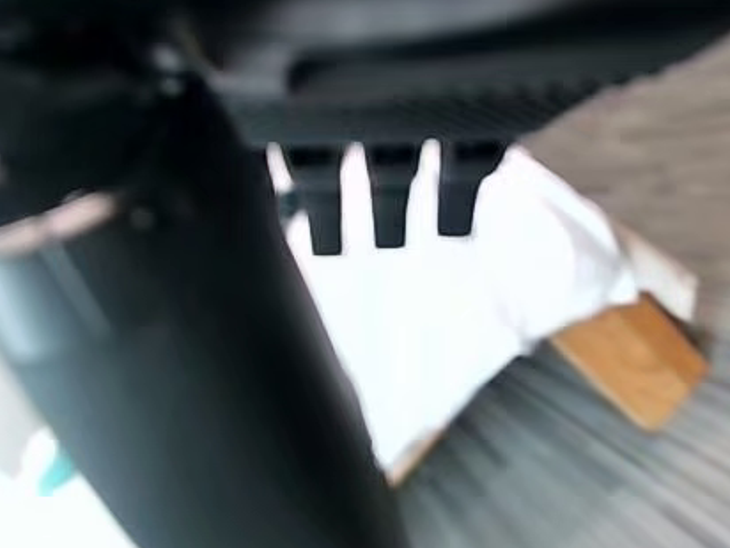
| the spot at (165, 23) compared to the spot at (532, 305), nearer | The spot at (165, 23). |
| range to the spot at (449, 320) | 72.8 cm. |
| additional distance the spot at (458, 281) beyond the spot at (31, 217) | 65.5 cm. |
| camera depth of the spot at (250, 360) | 7.7 cm. |
